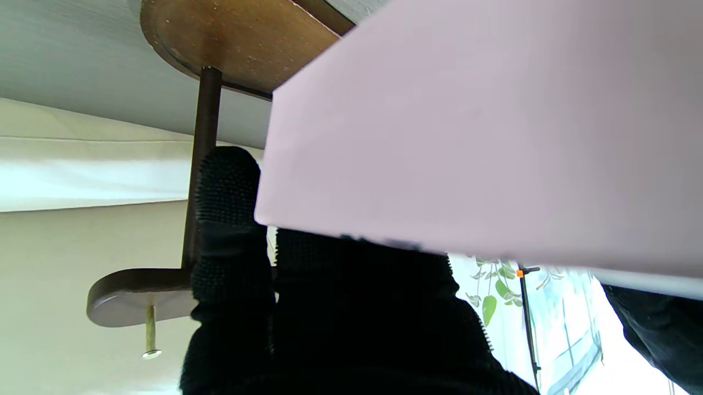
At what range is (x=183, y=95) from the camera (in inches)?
11.17

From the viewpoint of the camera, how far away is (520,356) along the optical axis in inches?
38.15

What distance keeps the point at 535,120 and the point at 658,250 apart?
0.96 inches

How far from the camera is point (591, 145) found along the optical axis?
1.72 inches

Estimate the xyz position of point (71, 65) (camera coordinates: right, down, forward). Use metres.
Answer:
(-0.227, -0.102, 0.233)

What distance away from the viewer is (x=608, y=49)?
44 millimetres

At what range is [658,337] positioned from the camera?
150 millimetres

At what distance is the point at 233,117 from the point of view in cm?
32.9

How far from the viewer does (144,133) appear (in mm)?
368

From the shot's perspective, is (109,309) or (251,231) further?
(109,309)

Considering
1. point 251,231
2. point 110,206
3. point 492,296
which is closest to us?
point 251,231

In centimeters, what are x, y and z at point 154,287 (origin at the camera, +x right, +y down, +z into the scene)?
(-11.6, 5.3, 17.0)

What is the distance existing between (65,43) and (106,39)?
3.3cm

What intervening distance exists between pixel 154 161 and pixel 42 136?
4.04 inches

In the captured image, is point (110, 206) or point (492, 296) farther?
point (492, 296)

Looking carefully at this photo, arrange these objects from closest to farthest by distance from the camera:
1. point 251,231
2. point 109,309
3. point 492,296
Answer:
point 251,231 → point 109,309 → point 492,296

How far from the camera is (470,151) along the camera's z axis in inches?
2.18

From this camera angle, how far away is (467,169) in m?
0.055

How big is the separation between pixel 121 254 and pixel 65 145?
13.4 cm

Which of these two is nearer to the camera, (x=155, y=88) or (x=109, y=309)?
(x=109, y=309)

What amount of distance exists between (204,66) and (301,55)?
7.7 cm

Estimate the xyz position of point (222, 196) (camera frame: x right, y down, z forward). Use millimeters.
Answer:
(-43, 1, 94)

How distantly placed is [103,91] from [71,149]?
0.105 metres
